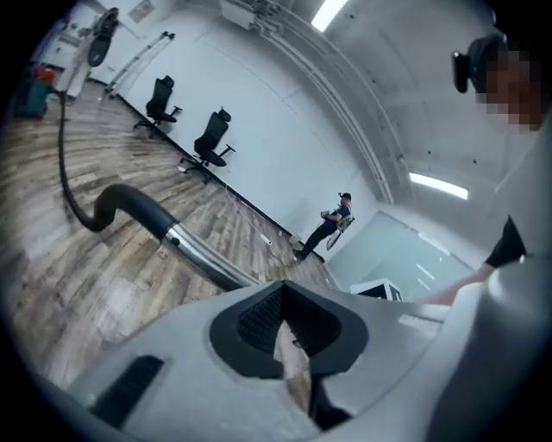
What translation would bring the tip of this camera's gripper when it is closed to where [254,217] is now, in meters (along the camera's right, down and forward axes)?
(-0.535, -0.068, 2.450)

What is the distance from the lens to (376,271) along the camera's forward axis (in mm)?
2568

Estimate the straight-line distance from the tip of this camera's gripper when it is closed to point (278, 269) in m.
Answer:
1.685

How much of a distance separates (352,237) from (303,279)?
252.3cm

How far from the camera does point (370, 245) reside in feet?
10.079

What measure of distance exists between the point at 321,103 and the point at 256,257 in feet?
10.770

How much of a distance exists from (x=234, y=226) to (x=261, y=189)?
1327mm

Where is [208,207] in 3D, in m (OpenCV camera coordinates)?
(-0.945, -0.145, 1.581)

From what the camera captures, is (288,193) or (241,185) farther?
(288,193)

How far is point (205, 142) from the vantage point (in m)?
1.798

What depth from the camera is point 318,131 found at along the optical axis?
2.493 metres

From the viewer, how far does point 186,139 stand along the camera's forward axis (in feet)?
6.746

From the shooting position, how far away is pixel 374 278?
8.222 ft

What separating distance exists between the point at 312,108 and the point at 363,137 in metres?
1.232

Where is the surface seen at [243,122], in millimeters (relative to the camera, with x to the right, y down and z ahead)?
(-720, -1883, 2162)

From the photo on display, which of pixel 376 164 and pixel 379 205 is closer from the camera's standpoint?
pixel 376 164

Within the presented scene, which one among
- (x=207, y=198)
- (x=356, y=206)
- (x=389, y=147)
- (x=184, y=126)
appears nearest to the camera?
(x=207, y=198)

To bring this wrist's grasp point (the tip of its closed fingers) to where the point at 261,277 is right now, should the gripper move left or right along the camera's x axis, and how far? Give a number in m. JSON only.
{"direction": "left", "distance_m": 0.206}

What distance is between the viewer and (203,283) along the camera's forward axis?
77.8 centimetres

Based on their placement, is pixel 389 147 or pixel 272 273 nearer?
pixel 272 273

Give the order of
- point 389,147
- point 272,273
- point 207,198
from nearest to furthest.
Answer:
point 272,273
point 207,198
point 389,147

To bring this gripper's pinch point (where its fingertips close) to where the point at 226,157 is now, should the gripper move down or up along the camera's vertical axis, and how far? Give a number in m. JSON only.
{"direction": "up", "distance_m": 1.283}

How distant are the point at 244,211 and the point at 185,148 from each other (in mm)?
1800

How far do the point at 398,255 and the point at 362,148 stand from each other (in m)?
2.593

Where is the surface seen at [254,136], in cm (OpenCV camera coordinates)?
(-52.7, -162.2, 231.9)

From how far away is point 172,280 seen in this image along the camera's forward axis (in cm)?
62.3

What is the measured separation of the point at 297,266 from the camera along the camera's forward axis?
2.213 meters
